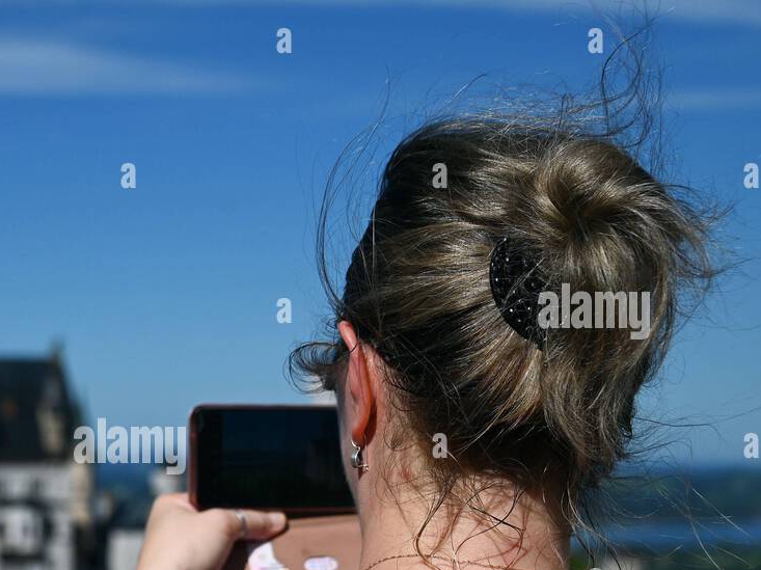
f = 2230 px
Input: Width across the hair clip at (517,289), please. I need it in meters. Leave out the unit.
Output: 0.033
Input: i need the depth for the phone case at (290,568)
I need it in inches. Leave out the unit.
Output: 63.1
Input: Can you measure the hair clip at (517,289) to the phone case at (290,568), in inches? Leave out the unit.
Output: 14.0
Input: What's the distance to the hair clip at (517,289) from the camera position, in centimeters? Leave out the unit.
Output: 131.6
